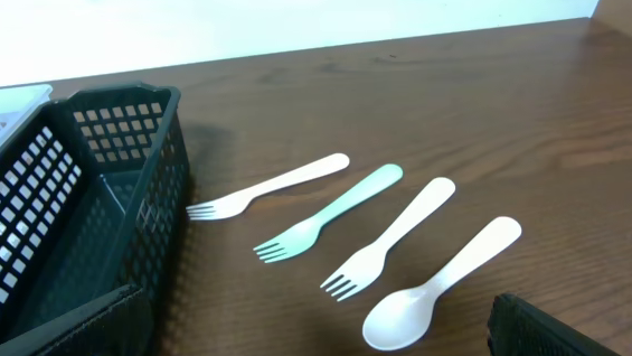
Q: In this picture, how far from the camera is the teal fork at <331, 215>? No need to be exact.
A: About 311 mm.
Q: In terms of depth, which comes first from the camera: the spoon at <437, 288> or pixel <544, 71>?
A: The spoon at <437, 288>.
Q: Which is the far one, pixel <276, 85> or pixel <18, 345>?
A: Pixel <276, 85>.
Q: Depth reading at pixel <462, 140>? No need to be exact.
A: About 380 mm.
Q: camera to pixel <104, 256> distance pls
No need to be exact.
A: About 296 mm.
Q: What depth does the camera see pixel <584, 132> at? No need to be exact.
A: About 377 mm.
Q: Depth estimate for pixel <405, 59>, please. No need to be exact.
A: About 536 mm.
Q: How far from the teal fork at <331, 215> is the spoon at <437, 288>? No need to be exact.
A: About 104 mm.
